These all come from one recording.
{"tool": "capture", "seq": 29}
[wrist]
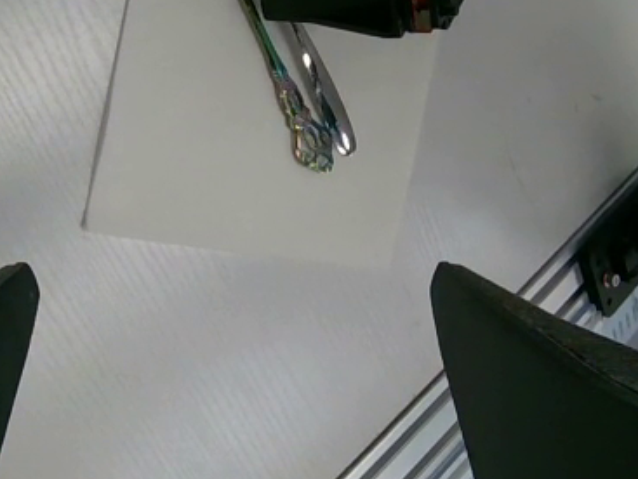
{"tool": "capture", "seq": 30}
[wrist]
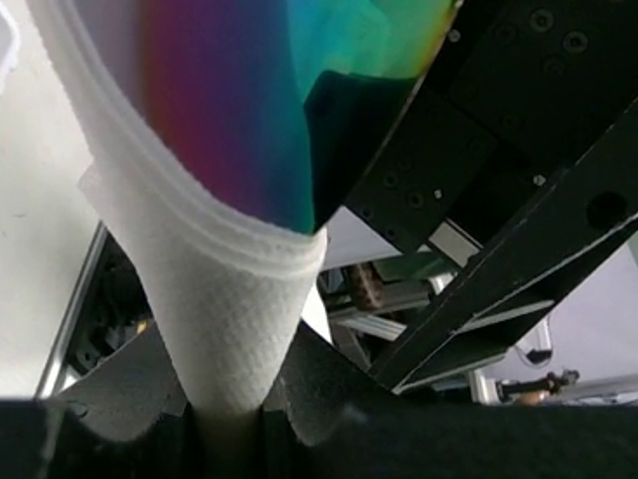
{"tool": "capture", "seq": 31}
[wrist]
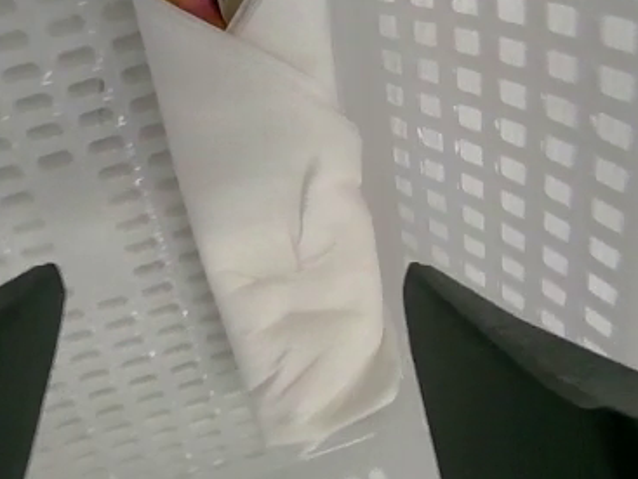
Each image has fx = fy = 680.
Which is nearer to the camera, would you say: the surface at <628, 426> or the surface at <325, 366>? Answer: the surface at <628, 426>
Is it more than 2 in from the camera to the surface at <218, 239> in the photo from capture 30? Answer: yes
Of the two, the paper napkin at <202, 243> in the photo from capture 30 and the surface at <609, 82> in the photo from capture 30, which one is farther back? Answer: the surface at <609, 82> in the photo from capture 30
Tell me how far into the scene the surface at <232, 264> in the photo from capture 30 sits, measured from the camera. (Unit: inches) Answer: around 2.8 in
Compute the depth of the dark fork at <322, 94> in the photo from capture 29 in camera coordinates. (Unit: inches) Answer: around 15.0 in
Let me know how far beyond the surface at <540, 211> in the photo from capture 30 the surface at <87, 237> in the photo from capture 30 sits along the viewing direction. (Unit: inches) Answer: around 17.6 in
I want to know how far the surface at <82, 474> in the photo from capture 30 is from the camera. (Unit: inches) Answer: around 1.5 in
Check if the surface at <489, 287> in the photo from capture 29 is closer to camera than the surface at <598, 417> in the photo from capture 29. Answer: no
